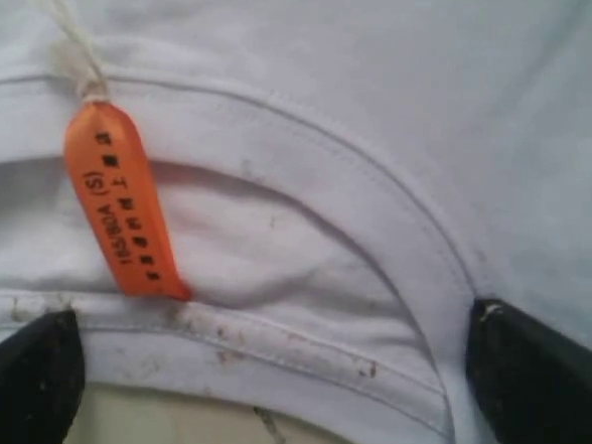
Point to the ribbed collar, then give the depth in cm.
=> (351, 183), 11 cm
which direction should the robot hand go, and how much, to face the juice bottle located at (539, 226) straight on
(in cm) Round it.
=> The camera can't see the juice bottle from here.
